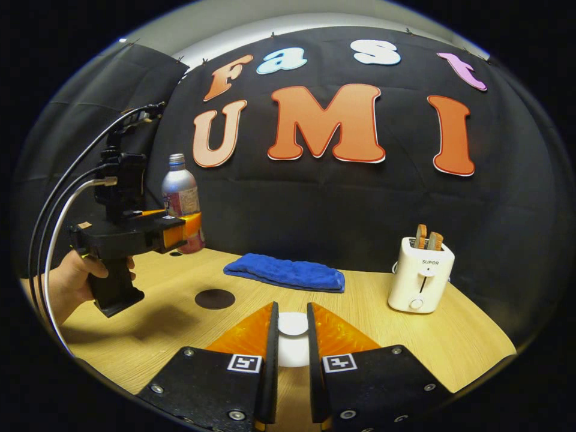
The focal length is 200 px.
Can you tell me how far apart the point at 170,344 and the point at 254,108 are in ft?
2.683

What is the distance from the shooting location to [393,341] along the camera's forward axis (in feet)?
0.757

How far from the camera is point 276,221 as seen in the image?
64.7 centimetres

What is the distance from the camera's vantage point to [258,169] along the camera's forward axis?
2.093ft

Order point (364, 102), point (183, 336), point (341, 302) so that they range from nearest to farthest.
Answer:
point (183, 336)
point (341, 302)
point (364, 102)

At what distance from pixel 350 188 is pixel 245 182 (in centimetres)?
35.8

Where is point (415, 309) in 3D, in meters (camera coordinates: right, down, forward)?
(0.269, 0.223, 0.291)

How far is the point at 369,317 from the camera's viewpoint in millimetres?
326

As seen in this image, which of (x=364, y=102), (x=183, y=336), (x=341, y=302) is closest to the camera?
(x=183, y=336)

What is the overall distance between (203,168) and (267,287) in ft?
1.955

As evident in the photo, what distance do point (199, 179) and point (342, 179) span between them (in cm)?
58.0

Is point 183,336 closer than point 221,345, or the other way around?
point 221,345

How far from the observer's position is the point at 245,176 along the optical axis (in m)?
0.660

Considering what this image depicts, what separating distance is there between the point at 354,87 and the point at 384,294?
0.706m

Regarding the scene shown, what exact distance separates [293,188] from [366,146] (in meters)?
0.272

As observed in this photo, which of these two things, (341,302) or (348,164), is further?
(348,164)

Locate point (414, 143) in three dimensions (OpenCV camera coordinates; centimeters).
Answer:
(35.6, -23.7, 41.7)

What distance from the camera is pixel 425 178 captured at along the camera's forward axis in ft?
1.404

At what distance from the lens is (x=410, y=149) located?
42.8 cm

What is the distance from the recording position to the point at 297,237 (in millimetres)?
632

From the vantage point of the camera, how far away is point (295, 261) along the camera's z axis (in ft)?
2.020

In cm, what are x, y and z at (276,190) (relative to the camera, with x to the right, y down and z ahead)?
(-3.7, -9.6, 62.7)
